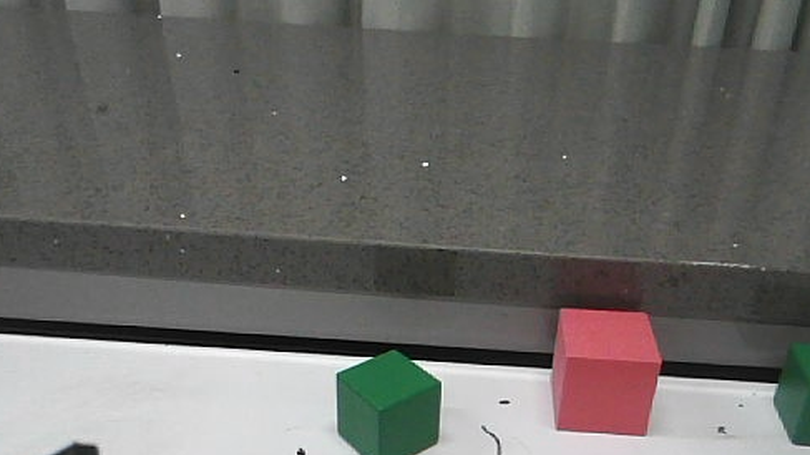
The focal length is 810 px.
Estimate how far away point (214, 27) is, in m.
1.05
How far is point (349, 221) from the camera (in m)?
0.58
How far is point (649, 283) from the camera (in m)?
0.56
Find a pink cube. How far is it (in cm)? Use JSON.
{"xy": [606, 356], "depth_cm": 50.9}
